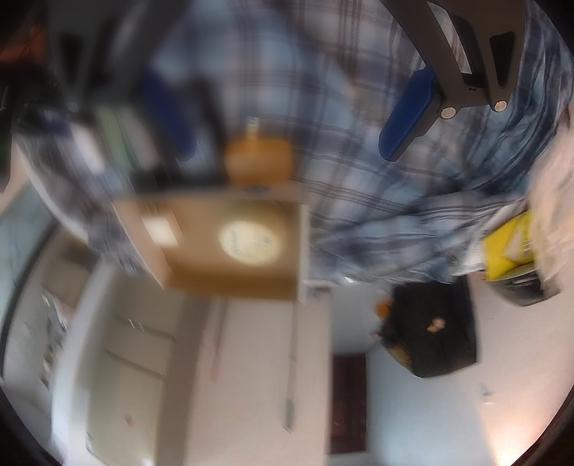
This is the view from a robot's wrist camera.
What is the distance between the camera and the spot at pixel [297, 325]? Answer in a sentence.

Its depth is about 152.3 centimetres.

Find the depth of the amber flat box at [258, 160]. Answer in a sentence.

Its depth is about 18.9 centimetres.

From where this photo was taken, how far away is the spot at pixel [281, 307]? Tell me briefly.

Roughly 161.6 centimetres.

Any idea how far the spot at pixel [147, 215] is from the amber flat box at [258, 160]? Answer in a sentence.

I'd say 18.0 centimetres.

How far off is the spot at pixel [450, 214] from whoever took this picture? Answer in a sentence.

It's 18.5 centimetres away.

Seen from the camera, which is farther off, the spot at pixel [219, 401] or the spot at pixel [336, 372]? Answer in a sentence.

My answer is the spot at pixel [336, 372].

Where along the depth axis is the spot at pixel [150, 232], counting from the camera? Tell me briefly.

Depth: 26.8 centimetres.

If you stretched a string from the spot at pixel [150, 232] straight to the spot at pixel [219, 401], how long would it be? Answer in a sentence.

I'd say 147.3 centimetres.

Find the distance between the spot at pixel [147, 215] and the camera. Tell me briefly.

Approximately 25.4 centimetres.

